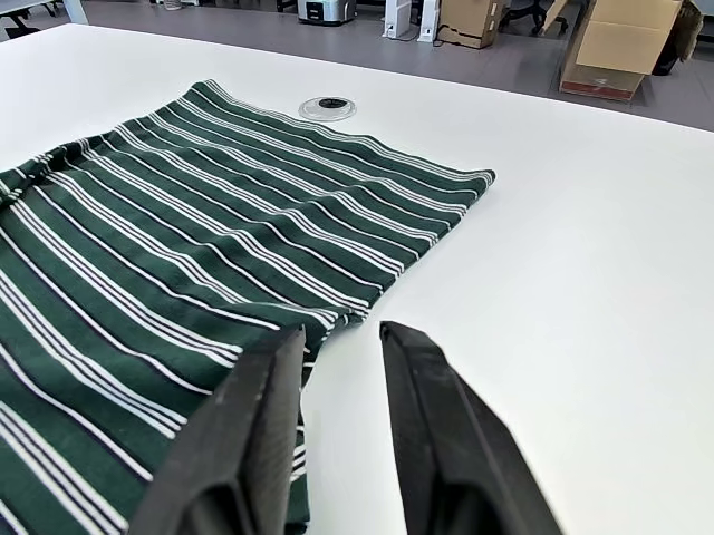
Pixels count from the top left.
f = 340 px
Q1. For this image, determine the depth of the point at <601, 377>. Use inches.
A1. About 6.6 in.

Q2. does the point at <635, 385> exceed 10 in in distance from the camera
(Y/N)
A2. N.

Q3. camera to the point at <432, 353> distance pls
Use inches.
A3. About 3.0 in.

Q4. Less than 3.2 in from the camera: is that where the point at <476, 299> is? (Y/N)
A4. N.

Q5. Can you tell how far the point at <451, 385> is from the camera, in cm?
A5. About 6.7 cm.

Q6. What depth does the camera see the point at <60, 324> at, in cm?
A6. About 18.3 cm.

